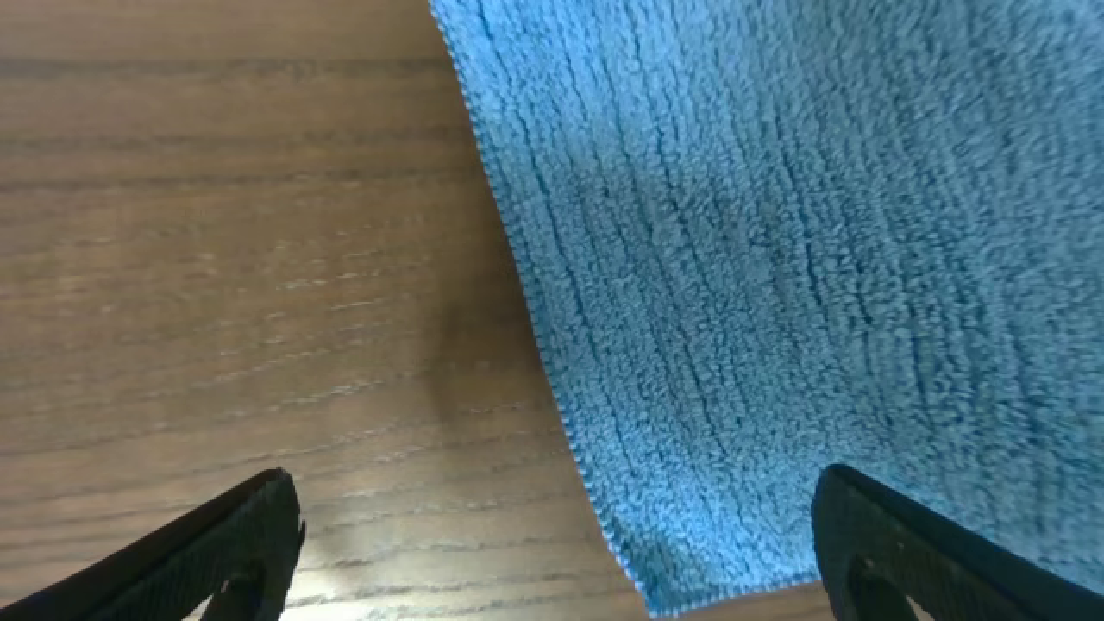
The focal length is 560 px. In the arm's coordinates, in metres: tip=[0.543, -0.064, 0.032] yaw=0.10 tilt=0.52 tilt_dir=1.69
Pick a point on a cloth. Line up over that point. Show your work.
Cloth: pixel (796, 173)
Going straight down, the gripper lands at: (547, 472)
Gap right in the picture ≈ 0.056 m
Gap up in the picture ≈ 0.069 m
Picture right, in the arm's axes = (cos(yaw), sin(yaw)) = (cos(0.10), sin(0.10)) = (0.995, 0.100)
Picture up, in the arm's axes = (-sin(yaw), cos(yaw)) = (-0.100, 0.995)
Move = gap right * picture right + gap up * picture up = 0.056 * (0.995, 0.100) + 0.069 * (-0.100, 0.995) = (0.049, 0.074) m
Goal = tip + move = (0.543, -0.064) + (0.049, 0.074) = (0.592, 0.010) m
Length of the move = sqrt(0.049^2 + 0.074^2) = 0.089 m
Lined up before the move (within 0.02 m)? 0.089 >= 0.02, so no
